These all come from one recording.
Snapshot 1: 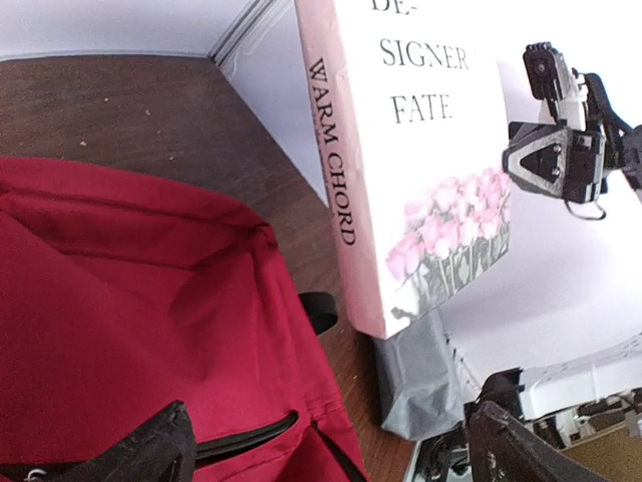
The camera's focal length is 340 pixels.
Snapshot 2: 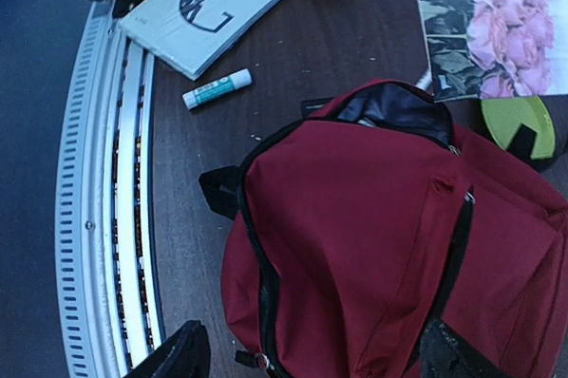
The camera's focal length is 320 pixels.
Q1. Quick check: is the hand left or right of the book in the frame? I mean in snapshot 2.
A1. right

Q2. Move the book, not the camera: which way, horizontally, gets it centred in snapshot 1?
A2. left

